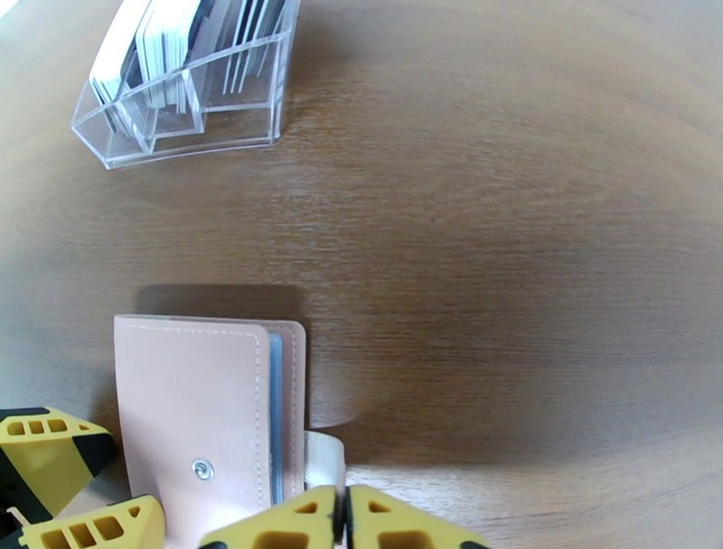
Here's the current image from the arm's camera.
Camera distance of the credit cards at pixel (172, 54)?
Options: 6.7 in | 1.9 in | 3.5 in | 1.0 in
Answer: 3.5 in
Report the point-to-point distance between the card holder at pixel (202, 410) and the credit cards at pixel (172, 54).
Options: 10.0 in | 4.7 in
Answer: 4.7 in
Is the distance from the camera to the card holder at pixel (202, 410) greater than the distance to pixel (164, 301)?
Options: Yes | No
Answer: No
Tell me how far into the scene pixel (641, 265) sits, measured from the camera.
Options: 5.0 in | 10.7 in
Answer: 5.0 in
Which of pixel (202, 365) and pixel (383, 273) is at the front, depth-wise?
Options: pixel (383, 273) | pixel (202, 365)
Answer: pixel (202, 365)
